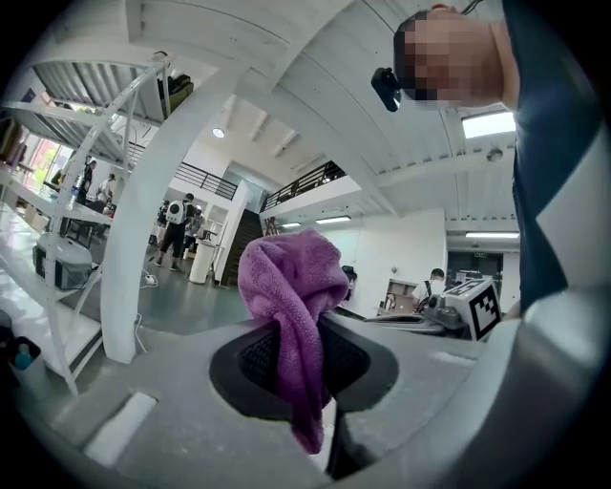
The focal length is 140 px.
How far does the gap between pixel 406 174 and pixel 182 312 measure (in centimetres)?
331.6

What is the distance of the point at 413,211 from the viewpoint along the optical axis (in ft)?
8.627

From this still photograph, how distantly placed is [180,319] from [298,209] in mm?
3601

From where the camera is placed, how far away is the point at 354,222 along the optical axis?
12.626 ft

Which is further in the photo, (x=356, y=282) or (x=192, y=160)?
(x=192, y=160)

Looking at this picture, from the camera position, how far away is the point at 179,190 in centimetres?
462.6

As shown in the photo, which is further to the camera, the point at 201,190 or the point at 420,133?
the point at 201,190

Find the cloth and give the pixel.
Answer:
[290, 287]

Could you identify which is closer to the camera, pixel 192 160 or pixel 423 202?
pixel 423 202

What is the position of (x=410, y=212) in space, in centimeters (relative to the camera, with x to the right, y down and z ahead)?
(233.1, -65.8, 268.4)

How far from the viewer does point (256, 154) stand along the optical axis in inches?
248.13

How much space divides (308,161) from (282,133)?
5.831ft

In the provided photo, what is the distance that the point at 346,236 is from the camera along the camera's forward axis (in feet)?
12.923

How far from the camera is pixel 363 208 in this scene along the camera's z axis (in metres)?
3.396

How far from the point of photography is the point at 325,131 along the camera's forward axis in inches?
59.72

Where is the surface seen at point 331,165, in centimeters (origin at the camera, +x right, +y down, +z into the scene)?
(76.0, -203.7, 350.5)

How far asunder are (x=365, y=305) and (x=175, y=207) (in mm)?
4273

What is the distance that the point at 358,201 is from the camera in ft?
10.364
